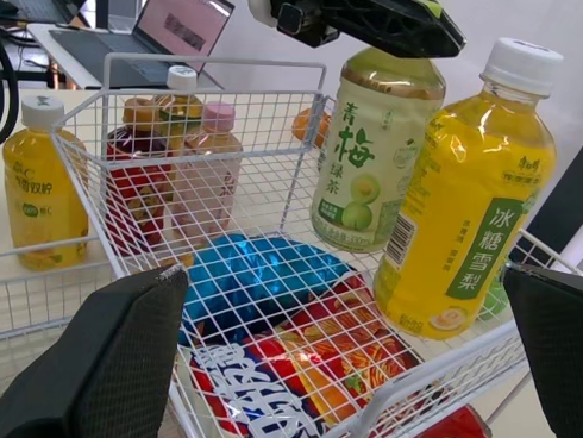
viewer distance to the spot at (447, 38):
24 cm
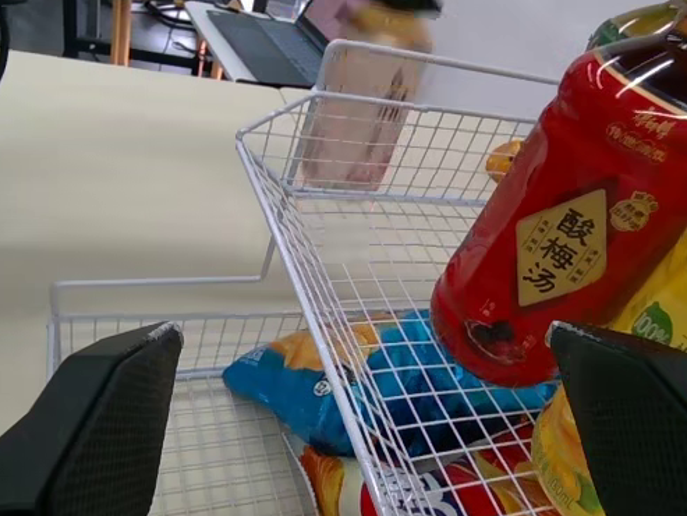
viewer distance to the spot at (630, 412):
8 cm
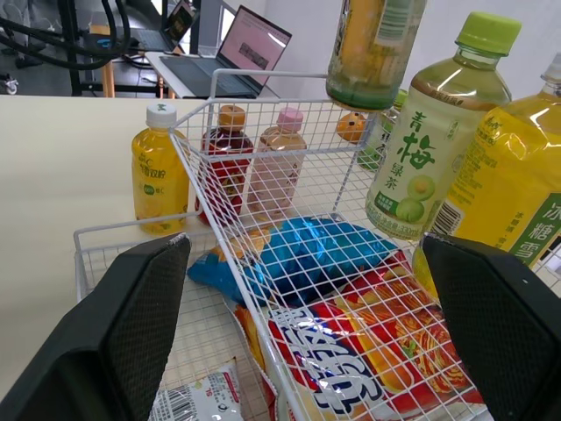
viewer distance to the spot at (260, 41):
116 cm
